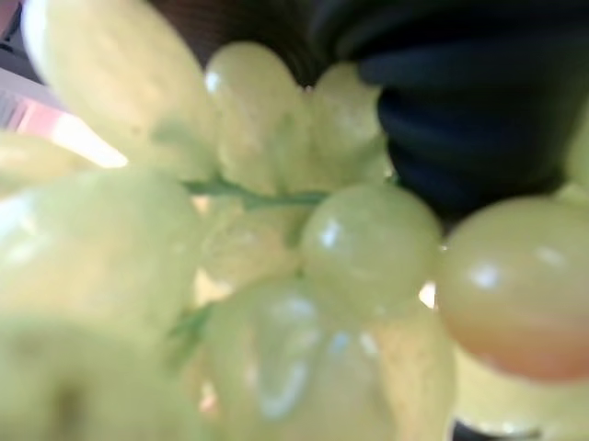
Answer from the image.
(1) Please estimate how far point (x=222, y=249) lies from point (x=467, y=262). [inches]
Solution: 2.1 in
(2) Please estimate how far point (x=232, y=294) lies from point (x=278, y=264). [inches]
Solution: 0.5 in
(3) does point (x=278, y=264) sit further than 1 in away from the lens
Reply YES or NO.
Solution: YES
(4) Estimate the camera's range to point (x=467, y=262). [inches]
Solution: 2.3 in
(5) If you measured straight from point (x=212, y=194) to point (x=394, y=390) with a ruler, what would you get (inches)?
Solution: 2.3 in
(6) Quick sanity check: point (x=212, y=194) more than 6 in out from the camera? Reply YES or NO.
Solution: NO
